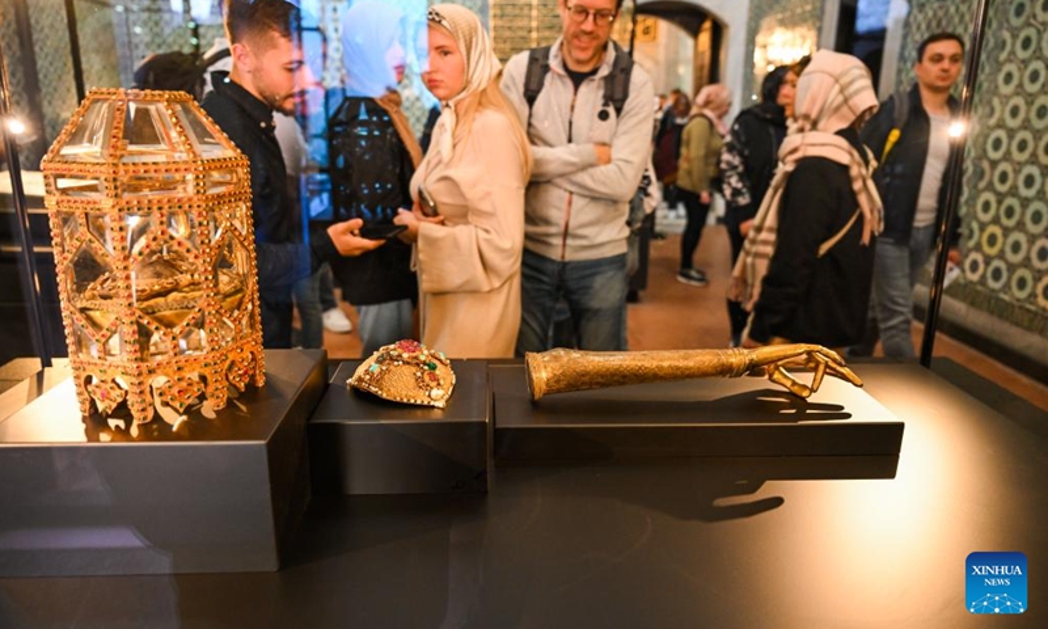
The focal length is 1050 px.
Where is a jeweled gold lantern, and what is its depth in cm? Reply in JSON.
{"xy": [152, 254], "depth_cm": 154.2}
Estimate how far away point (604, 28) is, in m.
2.614
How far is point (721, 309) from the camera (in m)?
3.064
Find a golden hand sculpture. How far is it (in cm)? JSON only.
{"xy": [679, 367], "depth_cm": 179.7}
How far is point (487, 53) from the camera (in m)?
2.521
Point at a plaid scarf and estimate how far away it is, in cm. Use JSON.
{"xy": [815, 139], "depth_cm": 276.2}
